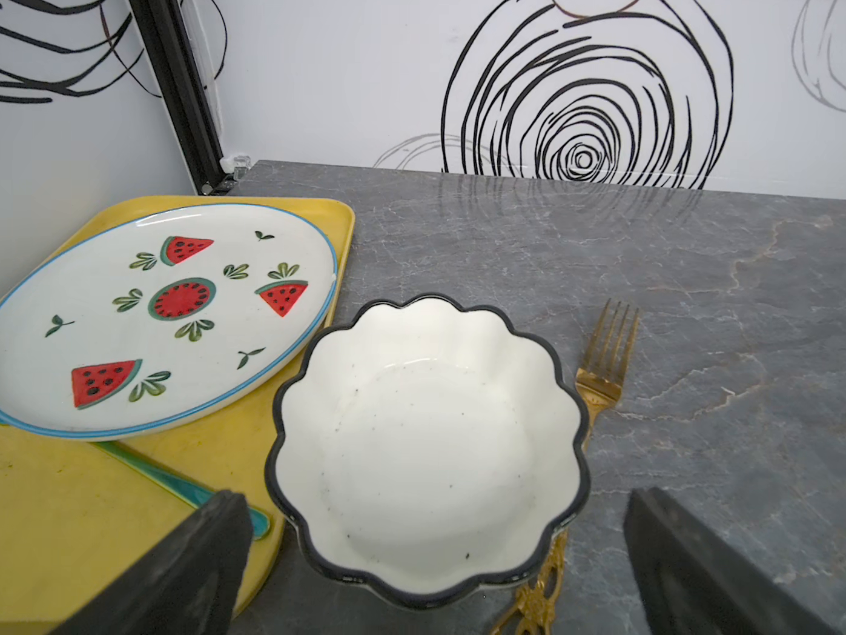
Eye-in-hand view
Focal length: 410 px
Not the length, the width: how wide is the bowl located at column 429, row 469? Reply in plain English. 0.130 m
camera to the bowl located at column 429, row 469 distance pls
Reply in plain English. I'd estimate 0.200 m.
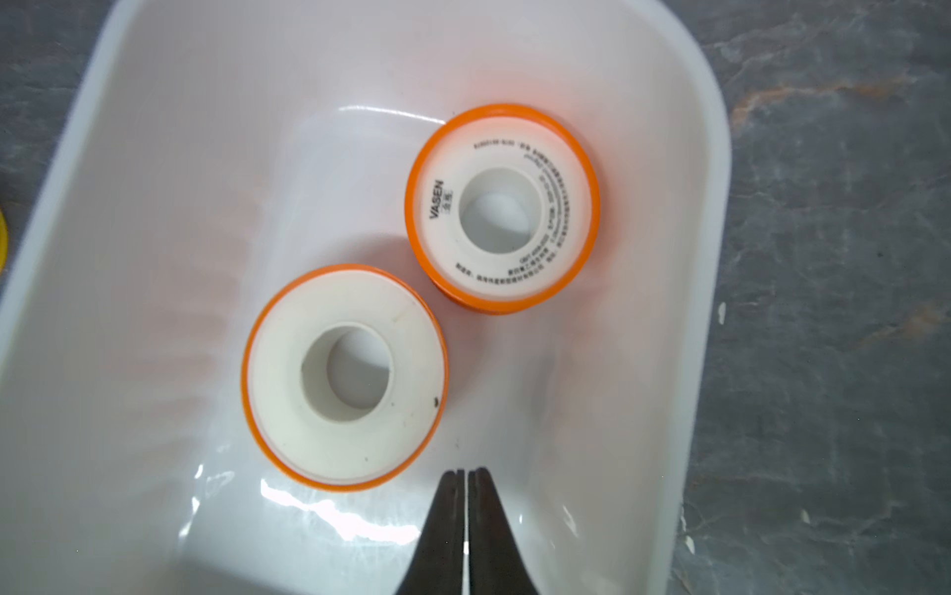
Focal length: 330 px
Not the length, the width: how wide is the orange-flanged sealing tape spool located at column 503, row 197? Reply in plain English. 0.070 m
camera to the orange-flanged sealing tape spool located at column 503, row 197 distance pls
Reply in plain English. I'd estimate 0.142 m.
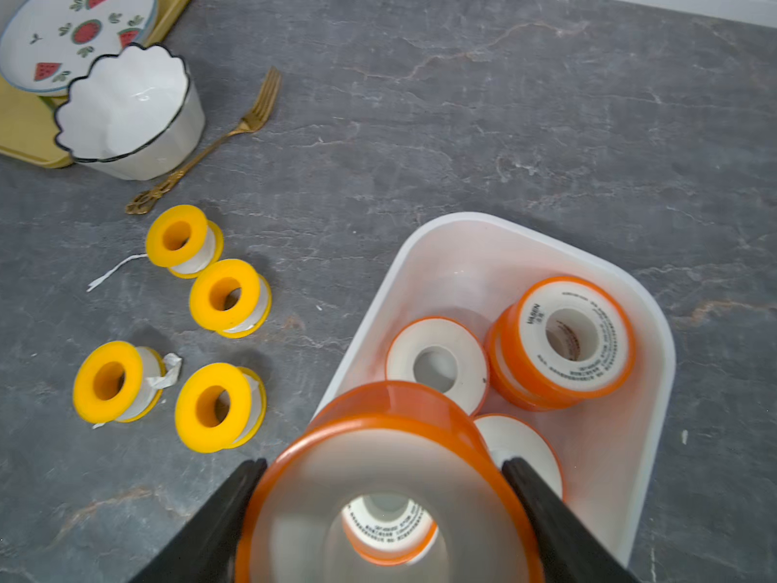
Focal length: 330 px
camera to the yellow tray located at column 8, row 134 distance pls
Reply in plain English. I'd estimate 0.383 m.
